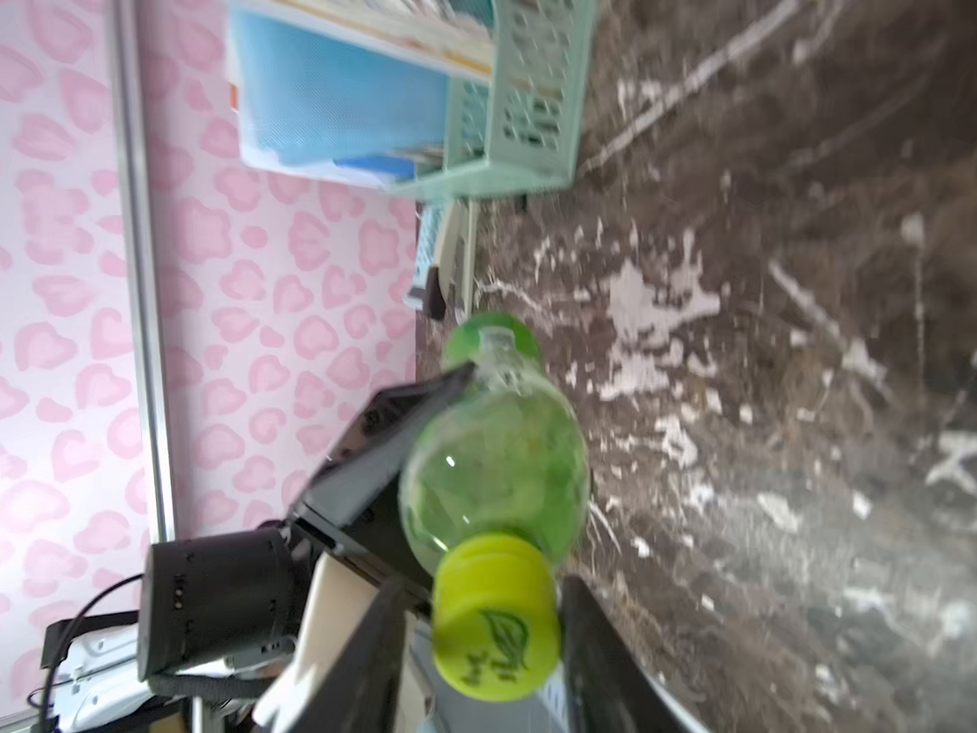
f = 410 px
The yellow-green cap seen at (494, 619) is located 1.0 centimeters from the end effector's fingertips.
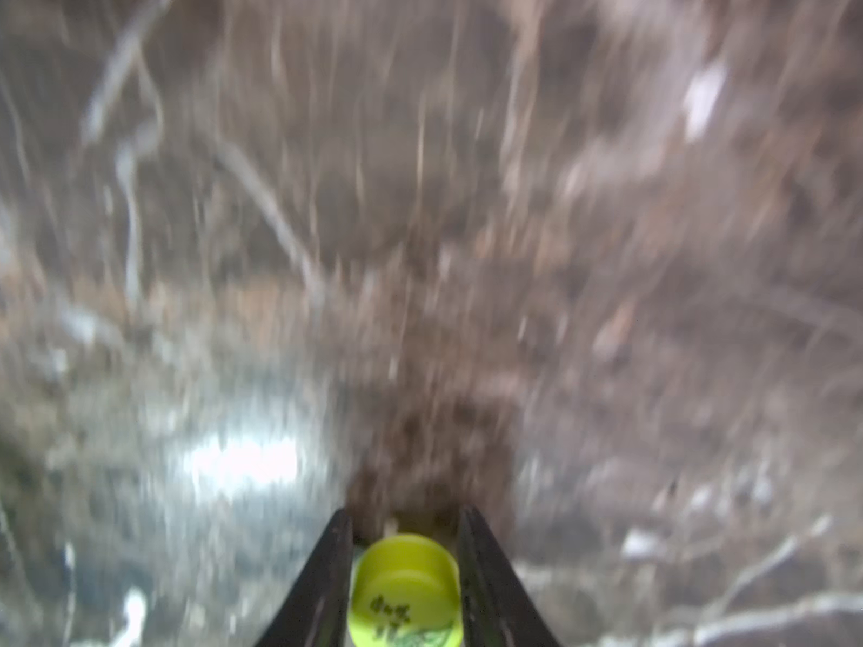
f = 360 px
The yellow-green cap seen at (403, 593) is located 1.4 centimeters from the end effector's fingertips.
